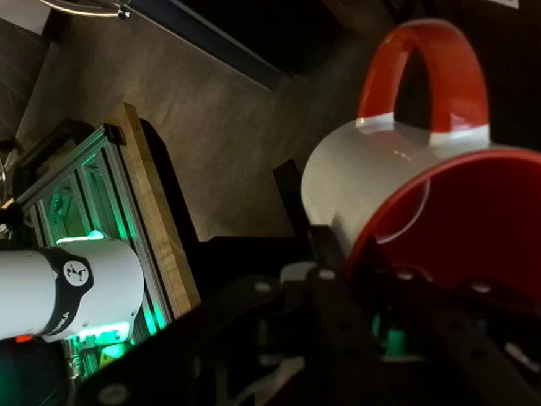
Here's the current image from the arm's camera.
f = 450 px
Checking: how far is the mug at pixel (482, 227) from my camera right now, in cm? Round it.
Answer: 19
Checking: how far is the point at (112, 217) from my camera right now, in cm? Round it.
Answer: 74
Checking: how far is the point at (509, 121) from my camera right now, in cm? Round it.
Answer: 122
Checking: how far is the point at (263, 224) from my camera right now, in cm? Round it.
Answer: 165
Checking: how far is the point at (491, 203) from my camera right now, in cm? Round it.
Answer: 19
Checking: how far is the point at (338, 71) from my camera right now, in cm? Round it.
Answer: 154
